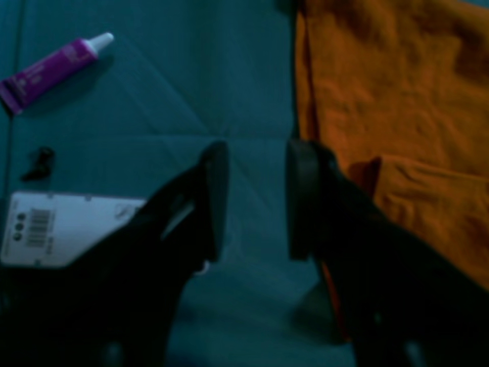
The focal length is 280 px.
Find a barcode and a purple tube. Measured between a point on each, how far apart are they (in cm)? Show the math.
Barcode: pixel (39, 215), depth ~ 17.3 cm
Purple tube: pixel (21, 88), depth ~ 18.5 cm
Offset in the image plane ~ 8.7 cm
Depth offset = 18.5 - 17.3 = 1.2 cm
Straight-line distance = sqrt(offset in the image plane**2 + depth offset**2) = sqrt(8.7**2 + 1.2**2) = 8.8 cm
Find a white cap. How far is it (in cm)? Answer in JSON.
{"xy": [98, 42], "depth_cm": 19.4}
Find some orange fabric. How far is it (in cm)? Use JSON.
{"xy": [441, 82], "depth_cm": 21.5}
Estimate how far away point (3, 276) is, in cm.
17.2
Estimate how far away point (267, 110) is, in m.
0.208
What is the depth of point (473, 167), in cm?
20.8
